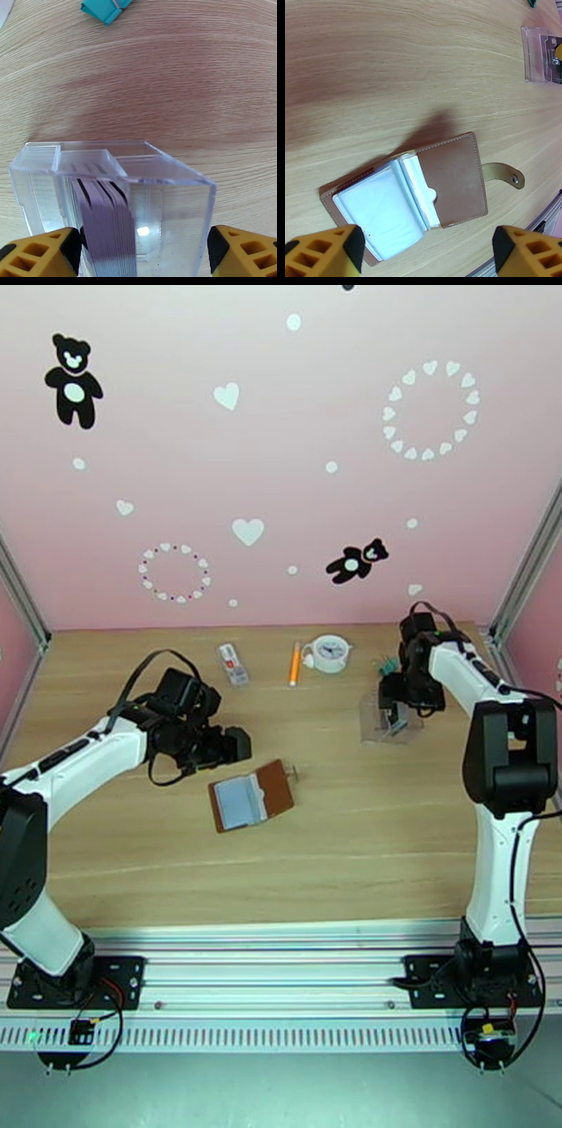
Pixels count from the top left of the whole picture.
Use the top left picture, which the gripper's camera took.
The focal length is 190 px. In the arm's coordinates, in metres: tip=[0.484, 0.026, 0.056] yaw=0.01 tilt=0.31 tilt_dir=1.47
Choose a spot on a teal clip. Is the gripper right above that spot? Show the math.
Teal clip: pixel (106, 7)
Going straight down, the gripper lands at: (143, 200)
Gap right in the picture ≈ -0.023 m
Gap up in the picture ≈ 0.133 m
Picture right, in the arm's axes = (cos(yaw), sin(yaw)) = (cos(0.01), sin(0.01)) = (1.000, 0.010)
Picture up, in the arm's axes = (-sin(yaw), cos(yaw)) = (-0.010, 1.000)
Move = gap right × picture right + gap up × picture up = -0.023 × (1.000, 0.010) + 0.133 × (-0.010, 1.000) = (-0.024, 0.133) m
New position = tip + move = (0.484, 0.026) + (-0.024, 0.133) = (0.460, 0.159) m
Length of the move = √((-0.024)² + 0.133²) = 0.135 m
Lined up (within 0.02 m)? 0.135 ≥ 0.02, so no
